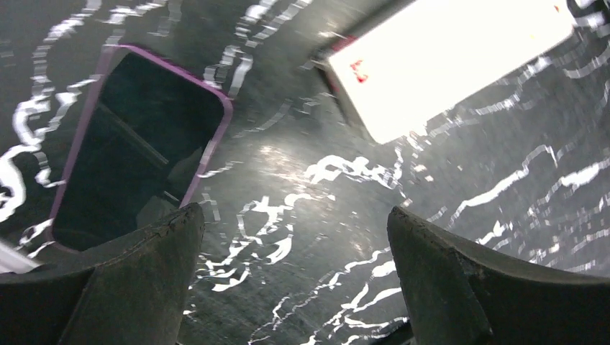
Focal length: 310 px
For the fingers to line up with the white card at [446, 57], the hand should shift 74mm to the right.
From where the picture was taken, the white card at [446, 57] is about 151mm away.
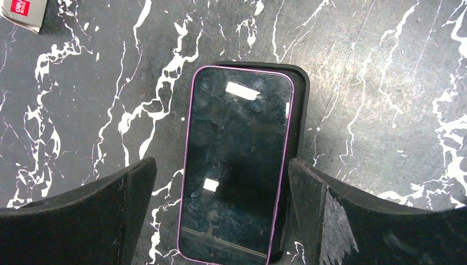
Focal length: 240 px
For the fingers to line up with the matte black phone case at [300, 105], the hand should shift 55mm to the right.
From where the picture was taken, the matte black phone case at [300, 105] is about 167mm away.
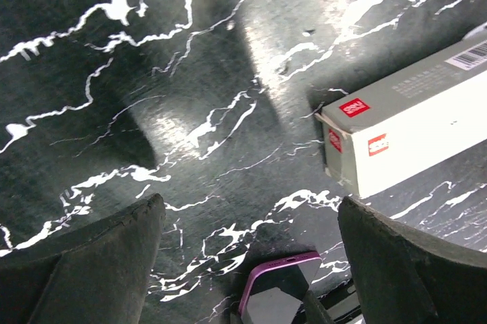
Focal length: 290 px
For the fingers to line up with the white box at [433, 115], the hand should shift 95mm to the right.
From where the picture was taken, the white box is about 151mm away.
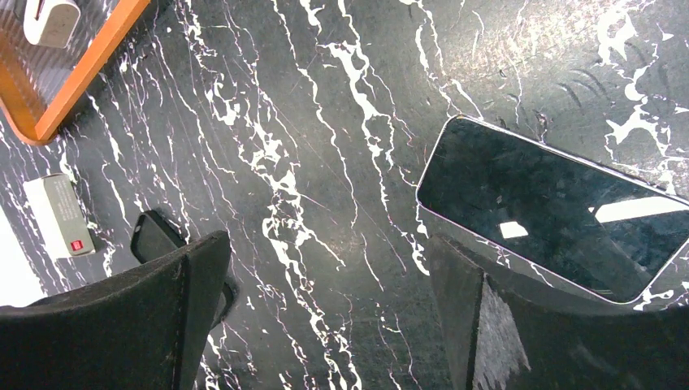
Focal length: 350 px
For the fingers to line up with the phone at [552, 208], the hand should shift 138mm to the right.
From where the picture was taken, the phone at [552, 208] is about 218mm away.
